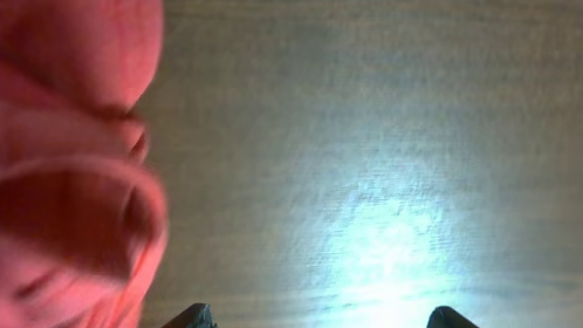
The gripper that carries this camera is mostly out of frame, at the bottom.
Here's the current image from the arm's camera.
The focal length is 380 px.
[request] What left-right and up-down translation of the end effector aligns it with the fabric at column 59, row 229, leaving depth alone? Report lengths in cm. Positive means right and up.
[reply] [-8.8, 0.5]
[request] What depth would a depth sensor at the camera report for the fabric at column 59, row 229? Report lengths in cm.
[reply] 12.7
